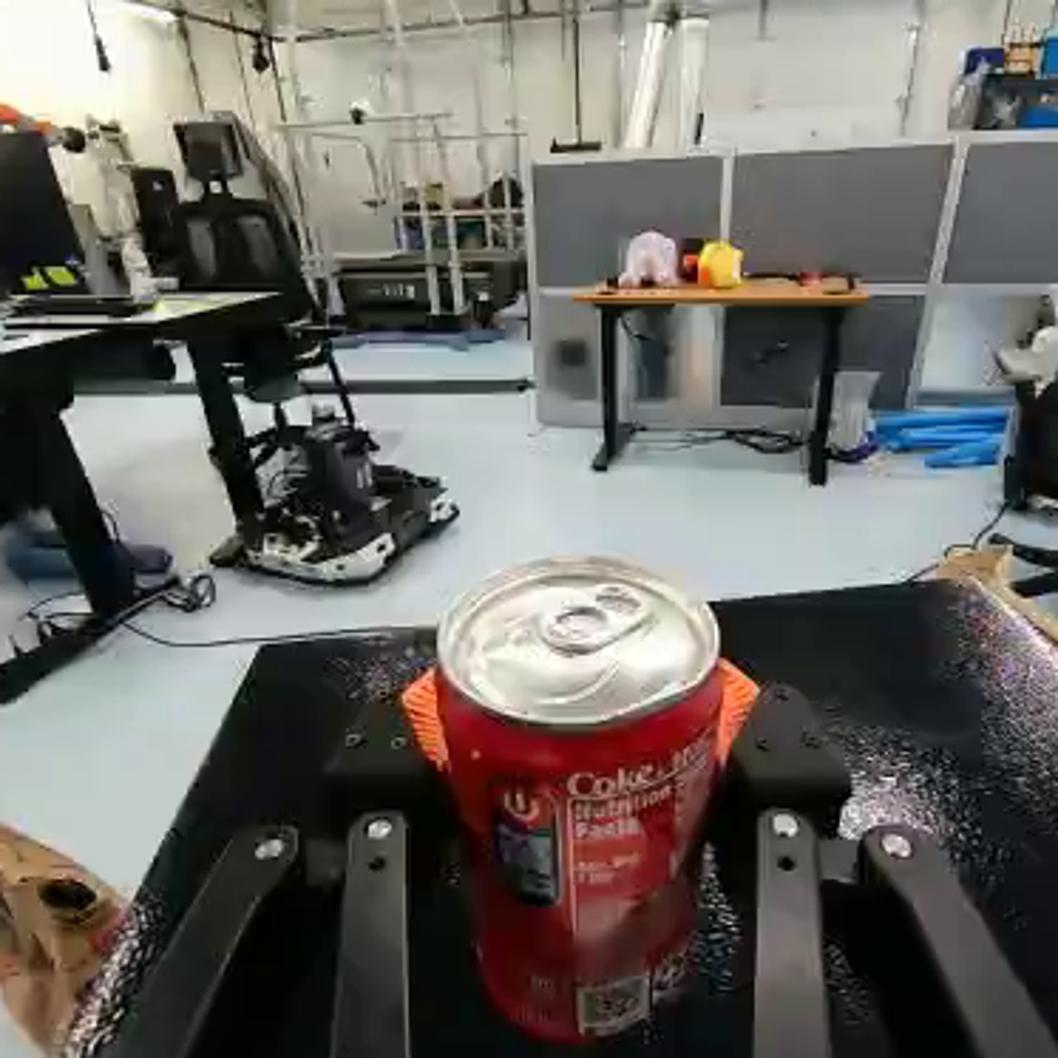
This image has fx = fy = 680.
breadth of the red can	5.1 centimeters
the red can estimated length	11.4 centimeters
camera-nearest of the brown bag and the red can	the red can
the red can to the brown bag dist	106.7 centimeters
